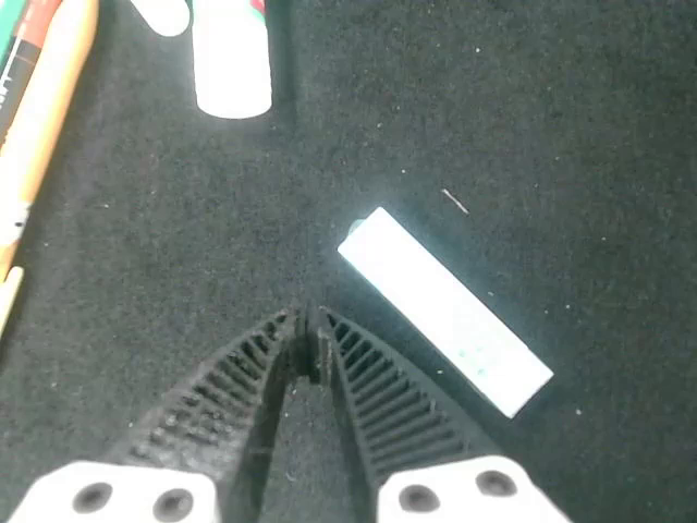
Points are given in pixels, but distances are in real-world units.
### The spot at (661, 363) to the spot at (204, 142), how far? Round it.
Close to 14 cm.

### Camera distance of the spot at (447, 41)? Round it.
14 cm, roughly.

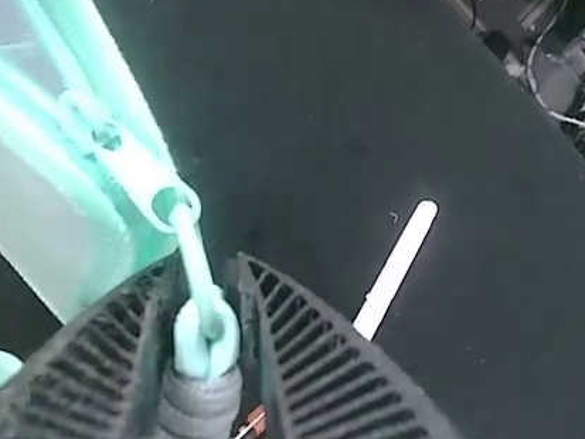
### The spot at (238, 113) to the spot at (349, 149), how far? Round it.
Close to 7 cm.

### Camera distance of the spot at (163, 91)? Round it.
36 cm, roughly.

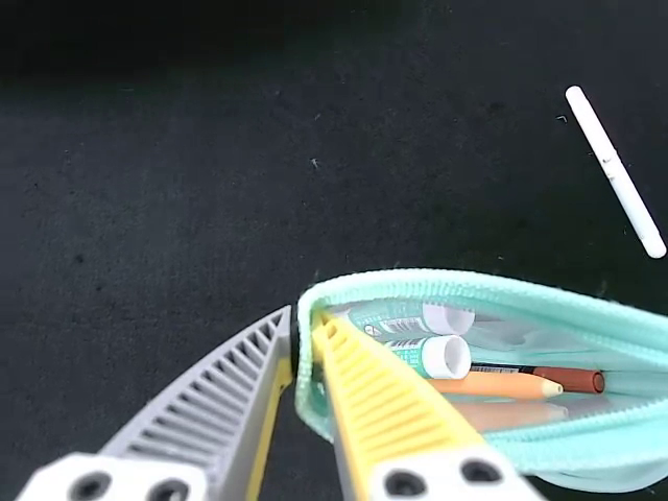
### The spot at (397, 163) to the spot at (211, 341), how far? Round it.
Close to 16 cm.

### Camera distance of the spot at (177, 307)? Round it.
29 cm, roughly.

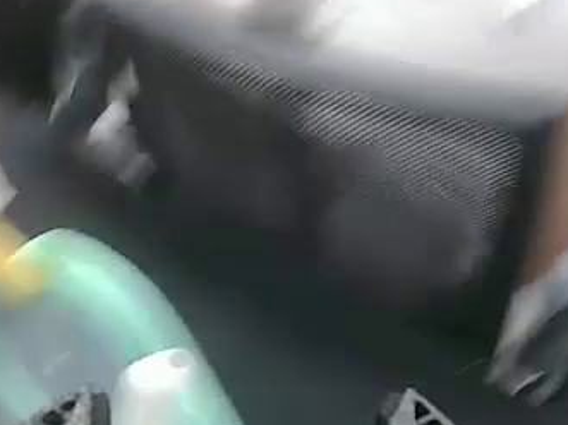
### The spot at (417, 369) to the spot at (177, 304), how far? Round it.
Close to 16 cm.

### Camera distance of the spot at (132, 237)? Round it.
60 cm, roughly.

